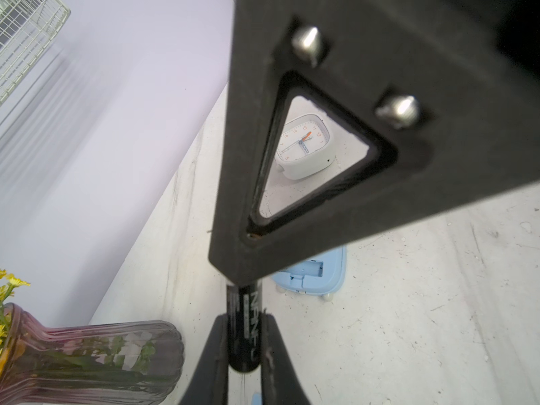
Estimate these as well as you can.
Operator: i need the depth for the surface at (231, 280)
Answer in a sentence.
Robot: From the viewpoint of this photo, the surface at (231, 280) is 75 millimetres away.
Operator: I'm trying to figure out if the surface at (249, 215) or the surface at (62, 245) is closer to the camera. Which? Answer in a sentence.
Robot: Comparing the surface at (249, 215) and the surface at (62, 245), the smaller distance from the camera belongs to the surface at (249, 215).
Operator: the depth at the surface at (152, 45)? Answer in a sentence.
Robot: Measured from the camera, the surface at (152, 45) is 490 millimetres away.
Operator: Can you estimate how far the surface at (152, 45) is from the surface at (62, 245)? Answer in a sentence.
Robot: Measured point to point, the surface at (62, 245) and the surface at (152, 45) are 452 millimetres apart.
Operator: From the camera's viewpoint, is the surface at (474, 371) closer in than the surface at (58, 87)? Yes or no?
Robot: Yes
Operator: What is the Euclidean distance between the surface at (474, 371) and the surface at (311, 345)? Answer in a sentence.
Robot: Going straight from the surface at (474, 371) to the surface at (311, 345) covers 138 millimetres.
